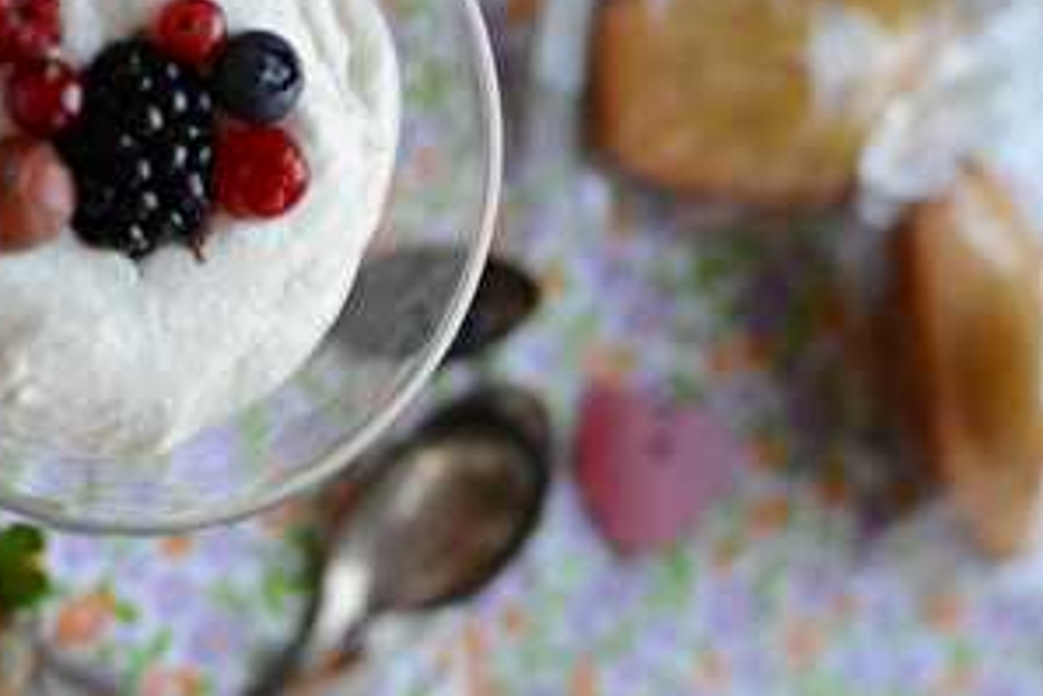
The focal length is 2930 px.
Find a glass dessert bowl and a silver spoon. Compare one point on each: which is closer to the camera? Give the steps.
Glass dessert bowl: at (138, 145), depth ≈ 33.9 cm
Silver spoon: at (428, 526), depth ≈ 43.0 cm
Comparison: 33.9 < 43.0
Closer to the camera: glass dessert bowl
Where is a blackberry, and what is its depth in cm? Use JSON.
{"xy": [141, 152], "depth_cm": 33.9}
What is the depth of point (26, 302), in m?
0.35
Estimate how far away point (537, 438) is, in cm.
43.6
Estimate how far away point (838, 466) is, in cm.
47.1
